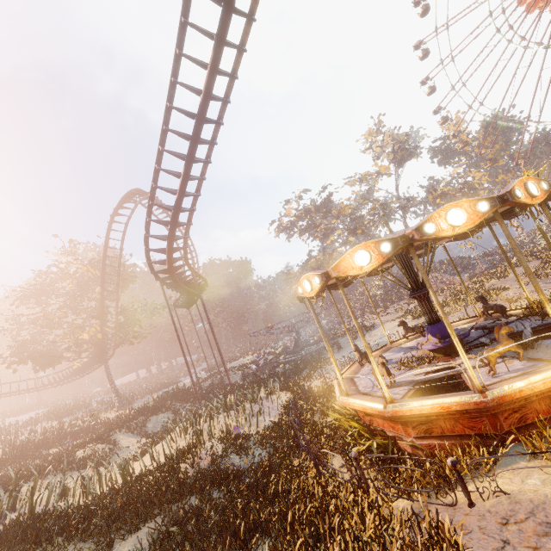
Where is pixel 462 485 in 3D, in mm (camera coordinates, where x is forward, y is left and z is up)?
(4586, -3117, -3504)

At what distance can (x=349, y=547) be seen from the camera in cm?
389

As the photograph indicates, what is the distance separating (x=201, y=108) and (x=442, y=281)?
150 feet

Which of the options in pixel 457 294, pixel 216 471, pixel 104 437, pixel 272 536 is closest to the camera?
pixel 272 536

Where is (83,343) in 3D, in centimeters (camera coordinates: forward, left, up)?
(2919, 2039, -716)

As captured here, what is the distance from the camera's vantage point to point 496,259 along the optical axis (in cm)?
4325

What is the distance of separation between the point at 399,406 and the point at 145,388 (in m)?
50.1

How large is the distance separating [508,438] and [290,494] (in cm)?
519

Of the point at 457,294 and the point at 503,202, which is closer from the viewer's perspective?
the point at 503,202

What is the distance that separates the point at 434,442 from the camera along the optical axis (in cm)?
636

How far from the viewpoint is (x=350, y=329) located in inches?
1244

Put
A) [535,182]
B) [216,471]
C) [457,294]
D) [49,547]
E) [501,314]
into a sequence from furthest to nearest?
[457,294]
[501,314]
[216,471]
[49,547]
[535,182]

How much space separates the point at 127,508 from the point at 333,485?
21.0ft

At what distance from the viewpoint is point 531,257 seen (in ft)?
106

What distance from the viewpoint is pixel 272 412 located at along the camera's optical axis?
14.3 metres

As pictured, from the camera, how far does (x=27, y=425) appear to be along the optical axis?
1204 inches

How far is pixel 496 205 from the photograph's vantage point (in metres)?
5.70

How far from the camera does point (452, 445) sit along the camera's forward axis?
6.14 m

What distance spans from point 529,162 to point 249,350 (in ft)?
224

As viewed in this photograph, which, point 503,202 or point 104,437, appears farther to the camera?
point 104,437

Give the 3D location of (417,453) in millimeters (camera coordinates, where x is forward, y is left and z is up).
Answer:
(6418, -3299, -4142)

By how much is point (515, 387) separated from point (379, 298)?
4786 cm

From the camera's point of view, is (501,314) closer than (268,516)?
No
